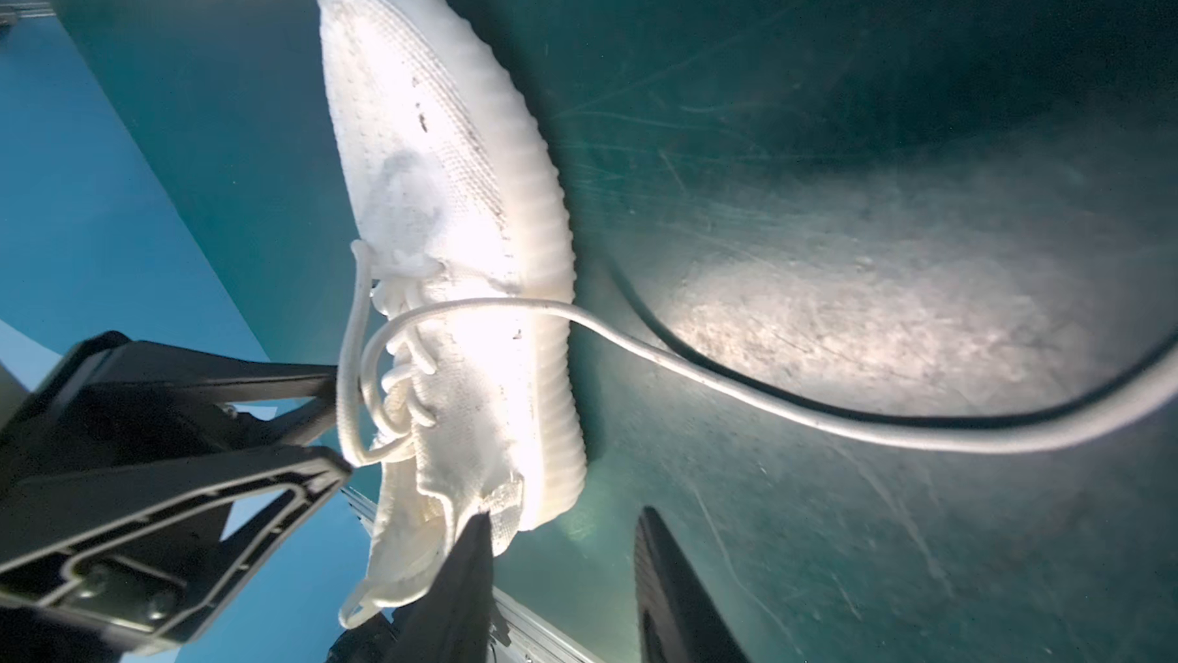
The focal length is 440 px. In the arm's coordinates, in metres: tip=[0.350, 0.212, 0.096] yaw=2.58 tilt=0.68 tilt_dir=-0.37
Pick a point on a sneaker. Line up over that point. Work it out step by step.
Sneaker: at (454, 191)
Spot straight below the gripper: (705, 326)
Offset right in the picture ≈ -0.081 m
Offset up in the picture ≈ 0.035 m
Picture right, in the arm's axes = (cos(yaw), sin(yaw)) = (cos(2.58), sin(2.58)) = (-0.846, 0.533)
Picture up, in the arm's axes = (-sin(yaw), cos(yaw)) = (-0.533, -0.846)
Move = offset right * picture right + offset up * picture up = -0.081 * (-0.846, 0.533) + 0.035 * (-0.533, -0.846) = (0.050, -0.073) m
Target = tip + move = (0.350, 0.212) + (0.050, -0.073) = (0.400, 0.139) m
Length of the move = sqrt(0.050^2 + (-0.073)^2) = 0.088 m
Lined up already (within 0.02 m)? 0.088 >= 0.02, so no
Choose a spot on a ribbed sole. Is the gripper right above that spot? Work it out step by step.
Ribbed sole: at (536, 215)
Spot straight below the gripper: (705, 326)
Offset right in the picture ≈ -0.059 m
Offset up in the picture ≈ 0.028 m
Picture right, in the arm's axes = (cos(yaw), sin(yaw)) = (cos(2.58), sin(2.58)) = (-0.846, 0.533)
Picture up, in the arm's axes = (-sin(yaw), cos(yaw)) = (-0.533, -0.846)
Move = offset right * picture right + offset up * picture up = -0.059 * (-0.846, 0.533) + 0.028 * (-0.533, -0.846) = (0.035, -0.055) m
Target = tip + move = (0.350, 0.212) + (0.035, -0.055) = (0.385, 0.157) m
Length of the move = sqrt(0.035^2 + (-0.055)^2) = 0.065 m
Lined up (within 0.02 m)? 0.065 >= 0.02, so no
